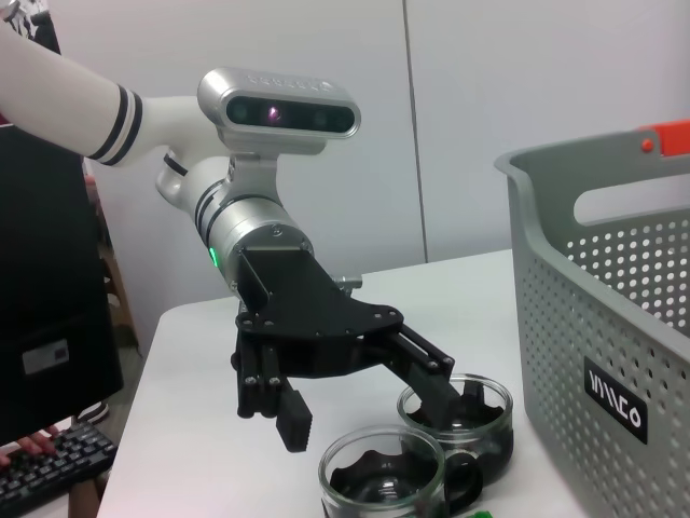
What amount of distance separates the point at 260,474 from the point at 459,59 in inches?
20.77

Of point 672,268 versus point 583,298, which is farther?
point 672,268

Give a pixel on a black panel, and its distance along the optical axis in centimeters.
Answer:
(49, 292), 73.9 centimeters

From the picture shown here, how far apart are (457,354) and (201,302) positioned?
0.351 m

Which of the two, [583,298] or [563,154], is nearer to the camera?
[583,298]

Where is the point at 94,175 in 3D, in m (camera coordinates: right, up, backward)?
(-0.311, 0.106, -0.795)

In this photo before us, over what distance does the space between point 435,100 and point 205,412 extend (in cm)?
45.1

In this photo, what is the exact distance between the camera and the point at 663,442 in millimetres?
293

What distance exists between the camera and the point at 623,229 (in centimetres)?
48.8

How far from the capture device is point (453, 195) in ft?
2.724

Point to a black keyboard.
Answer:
[49,475]

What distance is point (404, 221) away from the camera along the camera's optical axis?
83.6cm

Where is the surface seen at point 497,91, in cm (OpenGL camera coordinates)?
(17.5, 20.6, -78.9)

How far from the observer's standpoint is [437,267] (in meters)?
0.810

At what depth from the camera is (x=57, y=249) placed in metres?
0.732

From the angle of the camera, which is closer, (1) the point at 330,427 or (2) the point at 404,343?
(2) the point at 404,343

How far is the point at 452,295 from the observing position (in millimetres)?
727

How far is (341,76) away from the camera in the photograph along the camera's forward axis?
0.767 m

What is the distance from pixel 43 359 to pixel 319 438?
0.414 metres
